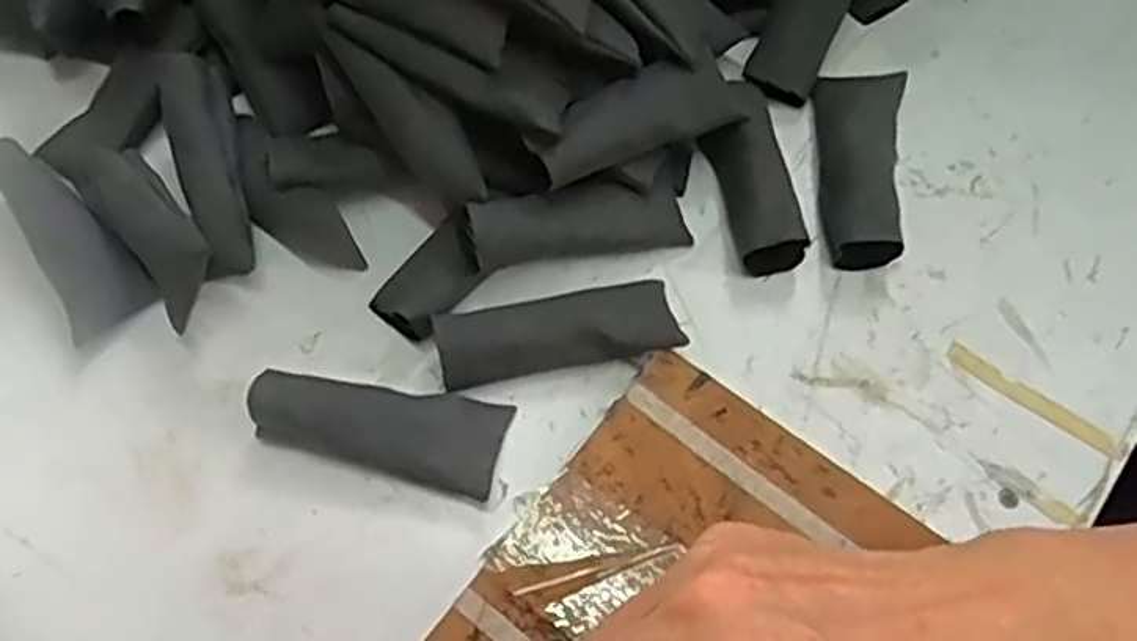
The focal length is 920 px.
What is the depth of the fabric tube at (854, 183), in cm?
43.1
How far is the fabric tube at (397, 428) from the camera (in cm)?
39.0
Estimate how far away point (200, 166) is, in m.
0.420
